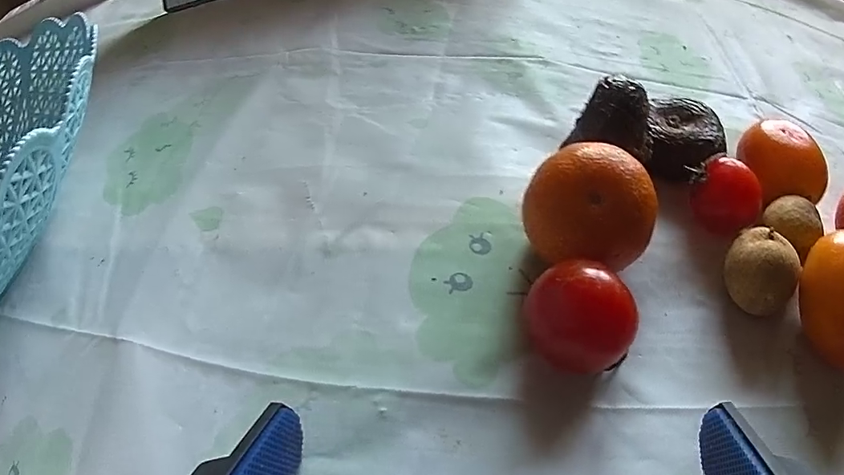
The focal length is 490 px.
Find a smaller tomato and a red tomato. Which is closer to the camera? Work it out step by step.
Smaller tomato: at (725, 195), depth ≈ 15.6 cm
Red tomato: at (578, 311), depth ≈ 11.6 cm
Depths: 11.6 < 15.6
Closer: red tomato
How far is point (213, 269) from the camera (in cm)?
14.0
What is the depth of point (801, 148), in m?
0.164
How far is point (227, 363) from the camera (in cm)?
12.2
